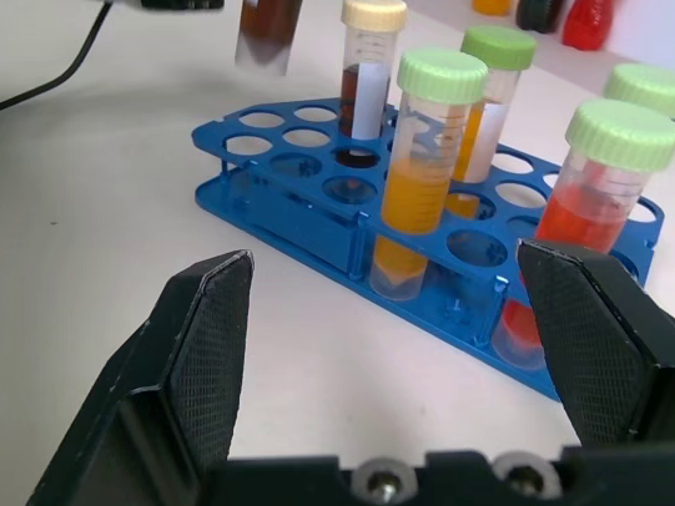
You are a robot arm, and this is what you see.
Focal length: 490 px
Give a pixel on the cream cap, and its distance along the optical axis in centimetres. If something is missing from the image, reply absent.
(373, 13), 24.6 cm
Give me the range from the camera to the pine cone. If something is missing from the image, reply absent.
absent
